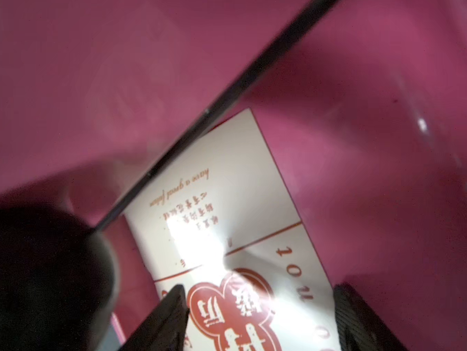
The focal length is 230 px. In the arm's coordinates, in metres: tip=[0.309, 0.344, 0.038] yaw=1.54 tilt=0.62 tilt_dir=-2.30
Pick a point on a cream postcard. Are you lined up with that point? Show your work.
Cream postcard: at (234, 205)
Where the gripper would land, going straight down: (282, 280)
Error right in the image ≈ -0.024 m
Error up in the image ≈ 0.030 m
Image right, in the arm's axes = (cos(yaw), sin(yaw)) = (cos(1.54), sin(1.54)) = (0.031, 1.000)
Image up, in the arm's axes = (-sin(yaw), cos(yaw)) = (-1.000, 0.031)
Move = error right × image right + error up × image up = -0.024 × (0.031, 1.000) + 0.030 × (-1.000, 0.031) = (-0.031, -0.023) m
Target = tip + move = (0.309, 0.344) + (-0.031, -0.023) = (0.278, 0.321) m
Length of the move = √((-0.031)² + (-0.023)²) = 0.039 m
Lined up (within 0.02 m)? 0.039 ≥ 0.02, so no
